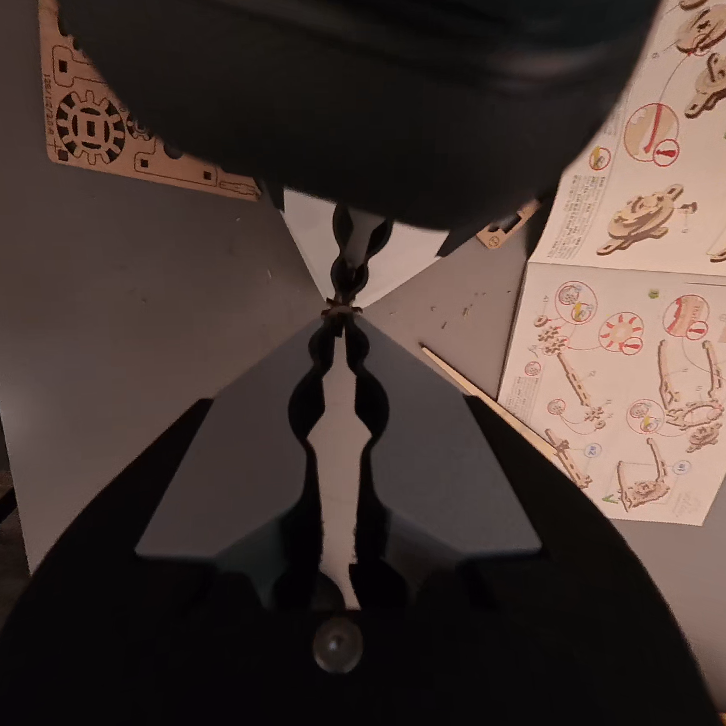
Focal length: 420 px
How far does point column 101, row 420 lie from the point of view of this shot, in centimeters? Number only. 24.1
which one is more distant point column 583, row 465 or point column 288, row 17 point column 583, row 465
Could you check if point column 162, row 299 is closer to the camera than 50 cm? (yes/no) yes
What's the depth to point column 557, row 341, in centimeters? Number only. 22.6
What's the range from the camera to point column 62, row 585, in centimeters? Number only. 5.9
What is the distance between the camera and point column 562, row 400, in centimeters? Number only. 24.0
